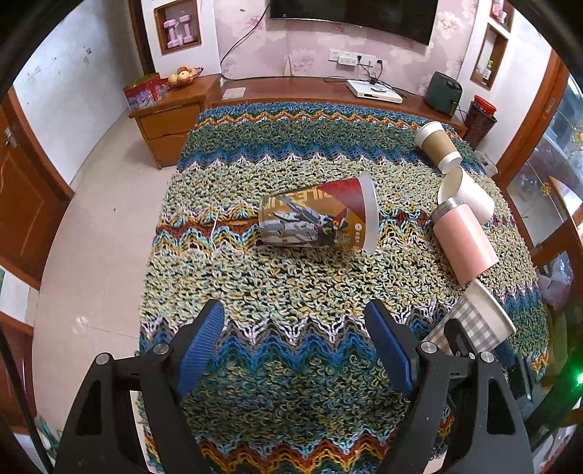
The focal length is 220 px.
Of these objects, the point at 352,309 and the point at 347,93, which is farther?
the point at 347,93

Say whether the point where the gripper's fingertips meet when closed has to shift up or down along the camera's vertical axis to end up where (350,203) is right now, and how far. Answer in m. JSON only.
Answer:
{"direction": "up", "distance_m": 0.072}

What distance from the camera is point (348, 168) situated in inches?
12.84

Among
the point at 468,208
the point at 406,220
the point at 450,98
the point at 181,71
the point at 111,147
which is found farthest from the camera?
the point at 111,147

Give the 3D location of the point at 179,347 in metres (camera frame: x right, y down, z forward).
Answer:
(-0.045, 0.041, 0.074)

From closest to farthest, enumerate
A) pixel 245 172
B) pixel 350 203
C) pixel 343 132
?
pixel 350 203 < pixel 245 172 < pixel 343 132

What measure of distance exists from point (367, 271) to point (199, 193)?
0.813ft

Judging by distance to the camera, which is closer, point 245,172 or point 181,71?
point 245,172

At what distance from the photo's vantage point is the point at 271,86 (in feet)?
3.760

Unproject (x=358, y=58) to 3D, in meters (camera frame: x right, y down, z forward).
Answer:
(0.448, -1.267, 1.091)

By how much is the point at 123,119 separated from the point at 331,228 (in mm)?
2863

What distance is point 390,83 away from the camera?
4.076 feet

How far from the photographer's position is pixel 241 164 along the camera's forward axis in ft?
1.071

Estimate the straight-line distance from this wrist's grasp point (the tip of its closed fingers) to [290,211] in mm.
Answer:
104

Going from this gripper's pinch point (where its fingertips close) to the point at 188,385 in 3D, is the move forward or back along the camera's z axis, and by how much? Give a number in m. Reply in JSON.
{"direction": "back", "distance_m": 0.064}

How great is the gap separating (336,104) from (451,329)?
0.493 m

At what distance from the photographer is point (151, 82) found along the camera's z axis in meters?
0.766

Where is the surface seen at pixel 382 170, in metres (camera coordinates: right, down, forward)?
(0.145, -0.118, 0.329)

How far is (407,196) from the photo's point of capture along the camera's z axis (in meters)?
0.303

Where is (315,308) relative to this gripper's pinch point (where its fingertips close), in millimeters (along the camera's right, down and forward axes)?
(23, 32, 93)

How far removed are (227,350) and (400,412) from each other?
0.195 metres

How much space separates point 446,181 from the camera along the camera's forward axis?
0.291 m

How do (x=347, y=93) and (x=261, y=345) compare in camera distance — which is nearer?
(x=261, y=345)

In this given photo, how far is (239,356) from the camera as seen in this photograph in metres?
0.200

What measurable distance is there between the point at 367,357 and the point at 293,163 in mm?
280

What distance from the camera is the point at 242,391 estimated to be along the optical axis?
18.1cm

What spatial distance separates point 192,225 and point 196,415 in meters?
0.225
